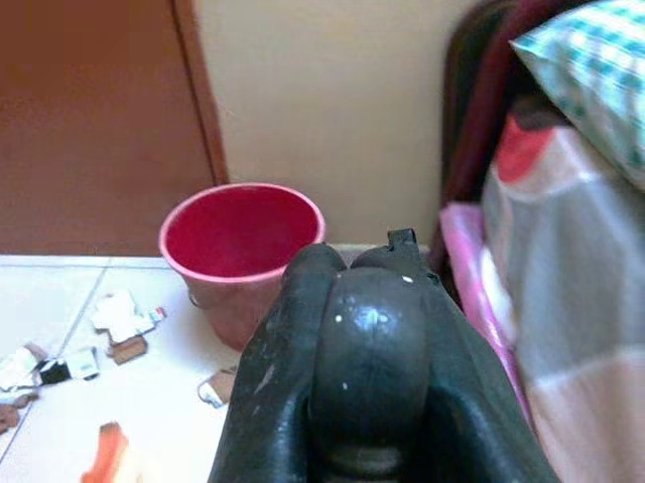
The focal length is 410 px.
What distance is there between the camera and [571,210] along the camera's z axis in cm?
43.0

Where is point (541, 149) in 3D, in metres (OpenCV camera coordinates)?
(0.263, -0.104, 0.493)

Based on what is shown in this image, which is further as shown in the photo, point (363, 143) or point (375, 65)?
point (363, 143)

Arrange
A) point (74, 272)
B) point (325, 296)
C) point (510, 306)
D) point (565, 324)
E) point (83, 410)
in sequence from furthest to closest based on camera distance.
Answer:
point (74, 272), point (83, 410), point (510, 306), point (565, 324), point (325, 296)

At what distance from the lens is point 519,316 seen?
0.50 m

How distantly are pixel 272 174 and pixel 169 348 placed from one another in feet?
1.42

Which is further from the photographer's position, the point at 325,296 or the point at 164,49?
the point at 164,49

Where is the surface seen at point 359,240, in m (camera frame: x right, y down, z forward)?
(0.088, 0.012, 0.984)

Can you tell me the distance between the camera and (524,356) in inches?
18.73

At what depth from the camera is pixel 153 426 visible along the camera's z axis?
30.39 inches

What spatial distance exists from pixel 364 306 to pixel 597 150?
472 mm

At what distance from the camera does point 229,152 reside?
2.766ft

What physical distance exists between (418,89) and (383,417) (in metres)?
0.73

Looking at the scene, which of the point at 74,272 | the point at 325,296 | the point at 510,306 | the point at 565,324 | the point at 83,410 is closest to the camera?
the point at 325,296

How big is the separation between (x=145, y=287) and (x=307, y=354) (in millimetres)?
1026

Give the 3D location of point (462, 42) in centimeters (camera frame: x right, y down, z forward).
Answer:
(20.7, -28.6, 61.0)

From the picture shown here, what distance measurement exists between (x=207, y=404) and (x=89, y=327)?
1.112ft

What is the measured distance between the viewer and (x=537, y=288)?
47.2cm

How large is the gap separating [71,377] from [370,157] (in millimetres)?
753

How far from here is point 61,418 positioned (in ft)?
2.58

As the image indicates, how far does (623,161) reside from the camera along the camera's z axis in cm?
37.9

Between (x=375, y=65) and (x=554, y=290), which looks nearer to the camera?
(x=554, y=290)

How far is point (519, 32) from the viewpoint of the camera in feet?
1.72
